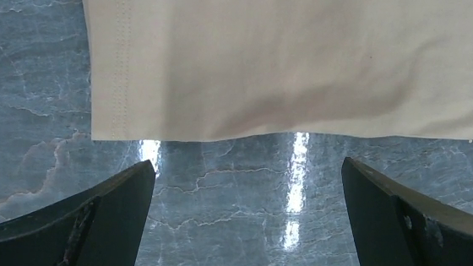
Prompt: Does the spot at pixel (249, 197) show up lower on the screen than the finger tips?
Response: yes

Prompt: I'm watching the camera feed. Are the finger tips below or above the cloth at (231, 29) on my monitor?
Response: below

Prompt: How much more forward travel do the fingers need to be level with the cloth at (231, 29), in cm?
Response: 9.7 cm

